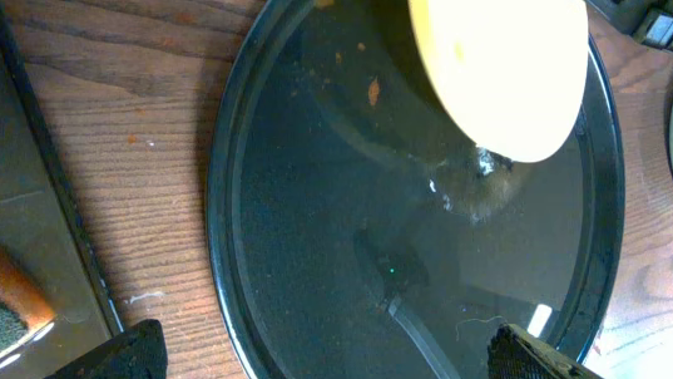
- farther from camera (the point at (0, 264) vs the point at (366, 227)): the point at (366, 227)
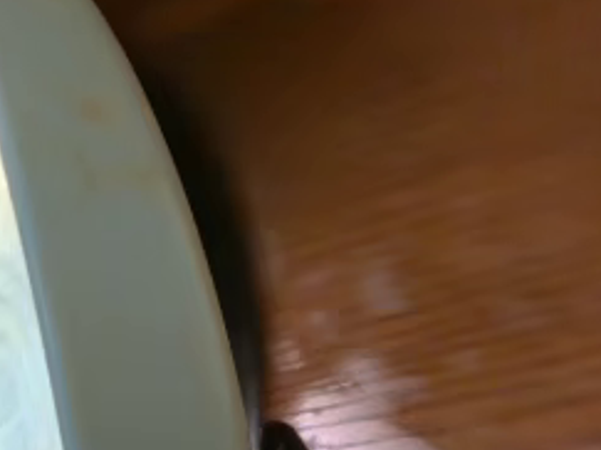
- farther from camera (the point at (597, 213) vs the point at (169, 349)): the point at (597, 213)
